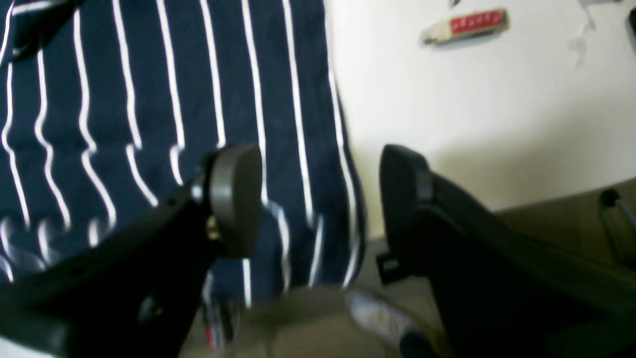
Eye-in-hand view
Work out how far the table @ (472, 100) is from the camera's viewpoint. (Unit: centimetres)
approximately 20.3 centimetres

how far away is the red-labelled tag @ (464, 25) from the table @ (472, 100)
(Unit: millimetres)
approximately 52 millimetres

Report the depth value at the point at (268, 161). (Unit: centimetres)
approximately 20.1 centimetres

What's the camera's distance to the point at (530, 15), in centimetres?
approximately 19.9 centimetres

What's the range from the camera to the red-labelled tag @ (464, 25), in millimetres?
approximately 186 millimetres

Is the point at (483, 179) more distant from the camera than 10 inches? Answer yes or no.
no

